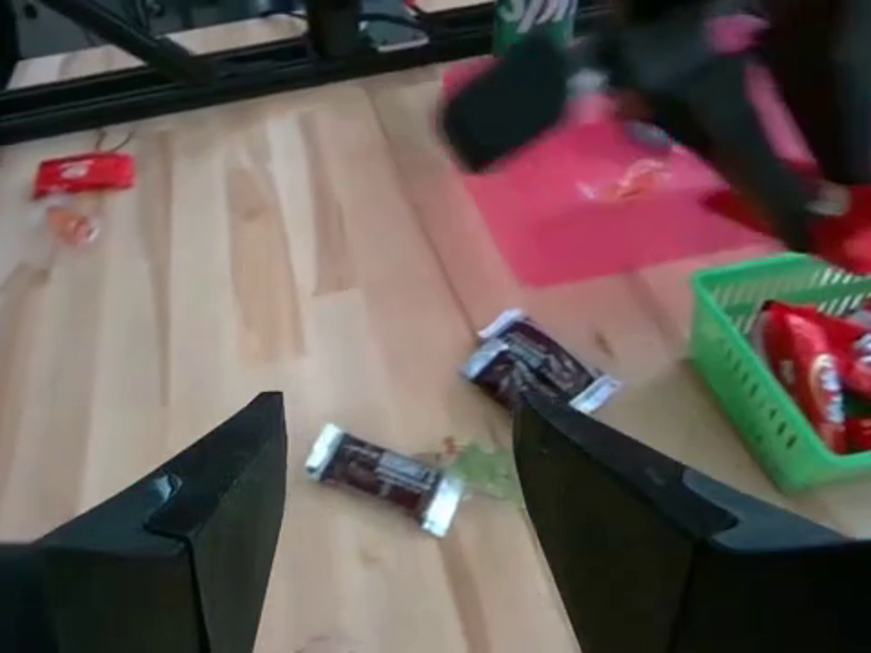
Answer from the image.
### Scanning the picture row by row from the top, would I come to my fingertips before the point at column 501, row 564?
yes

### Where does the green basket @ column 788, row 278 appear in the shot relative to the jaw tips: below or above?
above

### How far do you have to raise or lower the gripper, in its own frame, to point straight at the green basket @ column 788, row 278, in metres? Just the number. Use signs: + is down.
0.031

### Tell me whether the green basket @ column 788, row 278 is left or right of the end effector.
right

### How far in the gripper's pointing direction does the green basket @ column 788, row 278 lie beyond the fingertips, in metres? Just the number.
0.202

